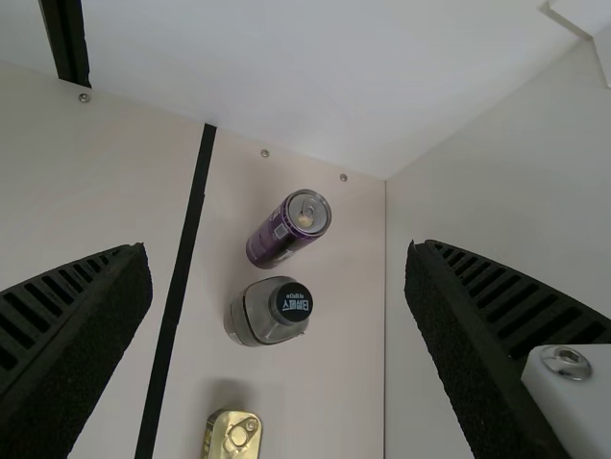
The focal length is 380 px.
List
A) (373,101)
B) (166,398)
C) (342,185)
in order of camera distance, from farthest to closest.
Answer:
(342,185) → (373,101) → (166,398)

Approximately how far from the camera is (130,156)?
500 mm

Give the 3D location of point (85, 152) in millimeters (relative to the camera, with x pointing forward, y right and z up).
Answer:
(479, -281, 98)

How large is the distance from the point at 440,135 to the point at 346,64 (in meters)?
0.191

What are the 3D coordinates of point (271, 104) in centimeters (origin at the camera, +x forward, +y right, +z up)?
(51.7, -4.7, 17.2)

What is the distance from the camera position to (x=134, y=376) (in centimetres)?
42.2

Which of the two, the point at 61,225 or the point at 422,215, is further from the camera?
the point at 422,215

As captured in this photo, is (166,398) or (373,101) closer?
(166,398)

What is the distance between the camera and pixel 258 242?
47.8 cm

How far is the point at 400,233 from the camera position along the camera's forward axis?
0.601 metres

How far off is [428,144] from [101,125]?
0.465 metres

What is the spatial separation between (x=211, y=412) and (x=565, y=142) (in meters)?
0.483

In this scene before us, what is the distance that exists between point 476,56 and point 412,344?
36.7cm

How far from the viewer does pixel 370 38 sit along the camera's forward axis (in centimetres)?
40.8

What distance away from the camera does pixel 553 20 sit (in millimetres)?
370

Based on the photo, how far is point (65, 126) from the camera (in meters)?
0.479

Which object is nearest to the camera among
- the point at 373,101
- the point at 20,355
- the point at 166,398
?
the point at 20,355

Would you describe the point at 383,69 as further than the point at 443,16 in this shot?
Yes

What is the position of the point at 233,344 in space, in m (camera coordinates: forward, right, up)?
(0.478, -0.091, -0.146)

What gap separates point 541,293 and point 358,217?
0.548 metres

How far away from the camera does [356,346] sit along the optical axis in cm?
54.8

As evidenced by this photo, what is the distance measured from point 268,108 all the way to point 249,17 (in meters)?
0.141

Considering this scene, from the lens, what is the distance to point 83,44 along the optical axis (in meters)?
0.443
